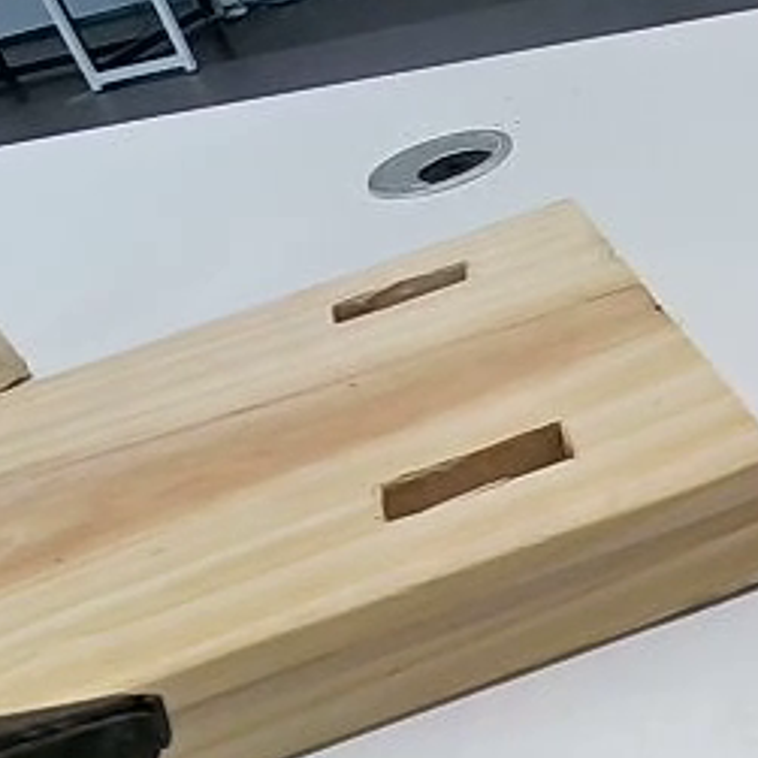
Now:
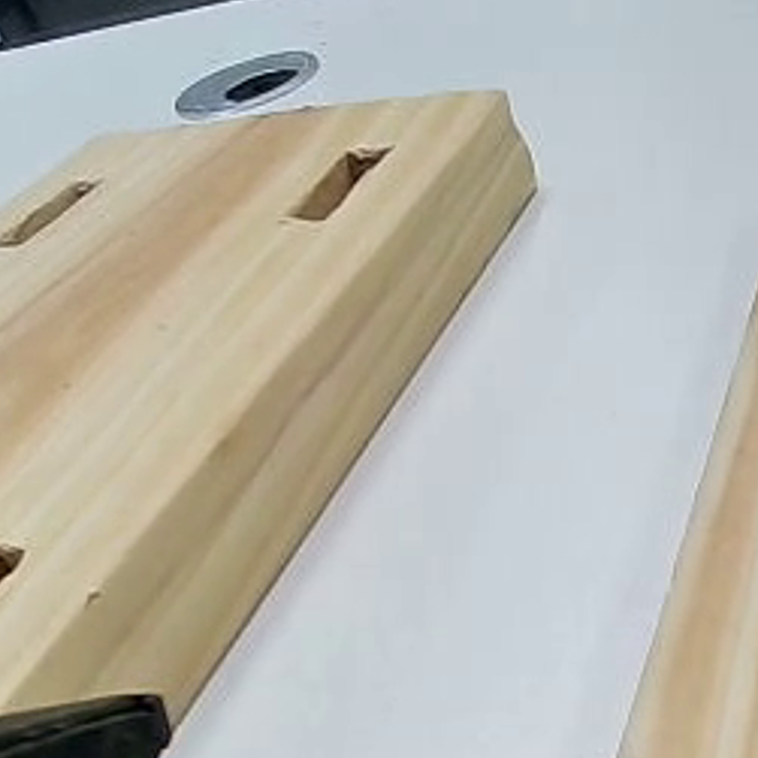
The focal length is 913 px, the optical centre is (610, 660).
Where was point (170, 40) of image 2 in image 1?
[364, 109]
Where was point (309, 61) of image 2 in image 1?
[502, 142]
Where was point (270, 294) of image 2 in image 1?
[469, 445]
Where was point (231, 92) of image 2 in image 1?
[424, 171]
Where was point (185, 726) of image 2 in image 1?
out of view
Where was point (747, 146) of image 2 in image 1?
out of view
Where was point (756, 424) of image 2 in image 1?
out of view
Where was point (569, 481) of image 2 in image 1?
out of view
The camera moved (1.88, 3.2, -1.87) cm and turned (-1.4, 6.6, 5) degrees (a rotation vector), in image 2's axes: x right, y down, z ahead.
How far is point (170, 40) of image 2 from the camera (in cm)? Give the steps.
Same point in image 1: (364, 109)
Lens distortion: small
With the camera's turn undone = (364, 109) rotated by (1.4, -6.6, -5) degrees = (190, 83)
Shift in y = 83 - 40 = 43 px
Pixels from centre = 83 - 660 = -577 px
Depth = (focal length × move down - pixels from centre × move ahead) / shift = (913 × 3.2 - (-577) × (-1.87)) / 43 = (2921.6 - 1078.99) / 43 = 1842.61 / 43 = 42.9 cm
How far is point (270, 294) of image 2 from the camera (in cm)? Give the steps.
Same point in image 1: (469, 445)
Lens distortion: small
With the camera's turn undone = (469, 445) rotated by (1.4, -6.6, -5) degrees = (338, 434)
Shift in y = 434 - 294 = 140 px
Pixels from centre = 434 - 660 = -226 px
Depth = (focal length × move down - pixels from centre × move ahead) / shift = (913 × 3.2 - (-226) × (-1.87)) / 140 = (2921.6 - 422.62) / 140 = 2498.98 / 140 = 17.8 cm
